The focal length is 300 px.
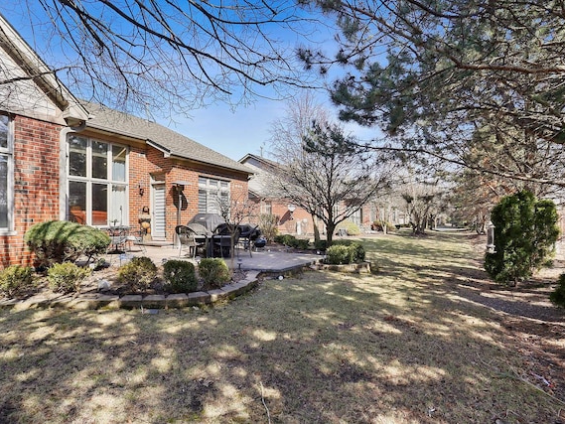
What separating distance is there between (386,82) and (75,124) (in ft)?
22.2

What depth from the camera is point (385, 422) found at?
7.40 feet

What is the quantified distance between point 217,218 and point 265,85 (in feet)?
22.7

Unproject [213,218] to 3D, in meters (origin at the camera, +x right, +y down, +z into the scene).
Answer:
(-2.19, 0.23, 9.59)

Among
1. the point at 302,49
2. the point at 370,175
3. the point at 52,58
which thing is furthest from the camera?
the point at 370,175

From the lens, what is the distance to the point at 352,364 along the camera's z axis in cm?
310

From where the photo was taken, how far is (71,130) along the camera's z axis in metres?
6.82

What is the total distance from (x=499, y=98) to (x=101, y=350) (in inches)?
300

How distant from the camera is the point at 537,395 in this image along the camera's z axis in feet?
8.79

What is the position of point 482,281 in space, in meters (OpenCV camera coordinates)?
(5.12, 1.78, 7.61)

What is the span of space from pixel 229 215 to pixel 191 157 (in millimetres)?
3135

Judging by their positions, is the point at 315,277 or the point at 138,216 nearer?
the point at 315,277

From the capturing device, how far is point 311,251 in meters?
11.8

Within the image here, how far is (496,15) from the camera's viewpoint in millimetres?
3814

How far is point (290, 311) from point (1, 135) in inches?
254

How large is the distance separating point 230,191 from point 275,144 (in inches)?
128

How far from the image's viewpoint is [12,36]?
211 inches

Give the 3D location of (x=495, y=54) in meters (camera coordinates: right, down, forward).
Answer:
(2.93, -2.16, 4.07)

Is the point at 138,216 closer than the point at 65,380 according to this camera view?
No

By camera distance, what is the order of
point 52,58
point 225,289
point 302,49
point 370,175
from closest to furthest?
point 52,58
point 302,49
point 225,289
point 370,175

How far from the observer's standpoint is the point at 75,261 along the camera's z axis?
6219 millimetres

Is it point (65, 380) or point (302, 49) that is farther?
point (302, 49)

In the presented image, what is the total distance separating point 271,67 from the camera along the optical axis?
3234 mm
